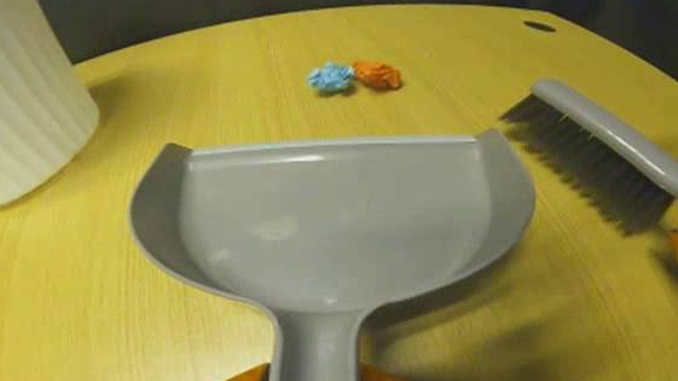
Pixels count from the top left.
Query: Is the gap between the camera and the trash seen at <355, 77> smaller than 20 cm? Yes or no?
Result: no
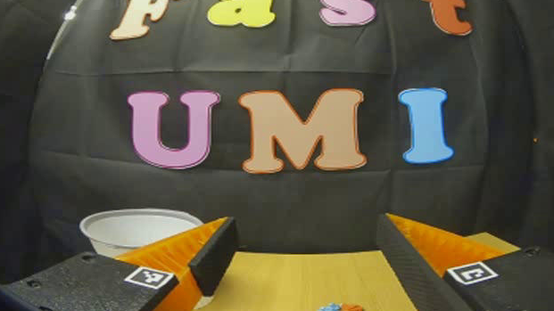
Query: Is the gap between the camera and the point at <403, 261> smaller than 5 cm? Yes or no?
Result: no
